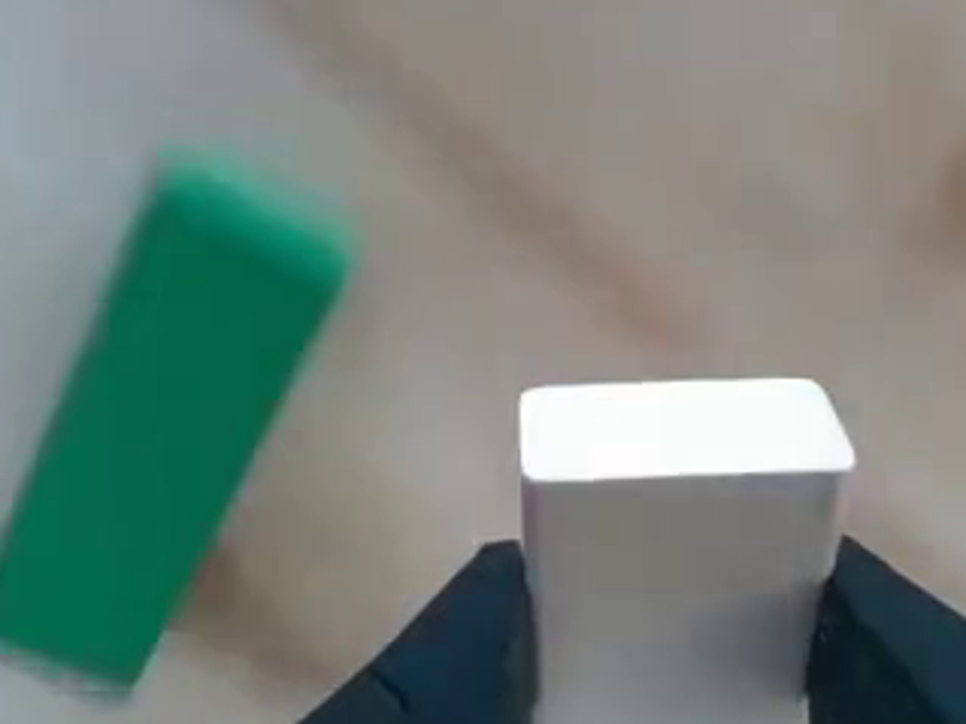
Would 'it's to the left of the plain block located at (673, 571)' be a correct hint for locating the green bar in this photo? -> yes
Which is nearer to bumping into the bottom border of the picture: the green bar or the plain block located at (673, 571)? -> the plain block
Which way, leftward or rightward in the camera's view, must the plain block located at (673, 571) be slid to knock into the green bar? -> leftward
A caption banner slides in from one edge of the photo. From which edge, bottom or top, must it come to cover the green bar before the plain block located at (673, 571)? -> top
